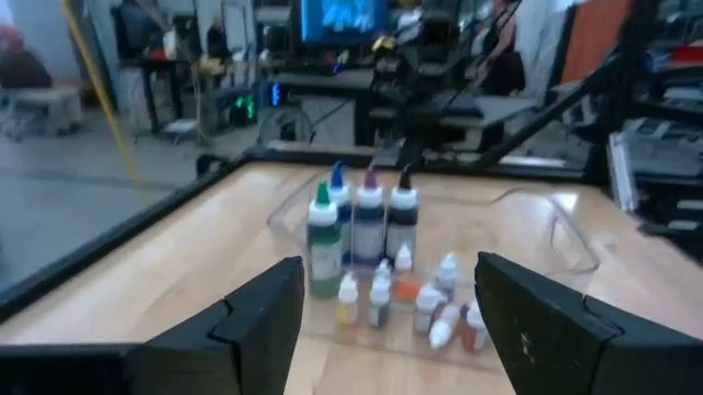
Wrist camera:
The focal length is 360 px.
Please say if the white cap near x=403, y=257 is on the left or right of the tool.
Right.

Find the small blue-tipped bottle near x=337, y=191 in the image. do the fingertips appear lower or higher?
Lower.

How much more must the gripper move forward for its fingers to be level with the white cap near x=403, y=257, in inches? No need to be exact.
10 inches.

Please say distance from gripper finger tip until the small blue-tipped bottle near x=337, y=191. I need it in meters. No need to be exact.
0.27 meters.

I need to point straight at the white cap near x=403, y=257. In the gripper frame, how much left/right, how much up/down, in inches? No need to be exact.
2 inches to the right, 5 inches down.

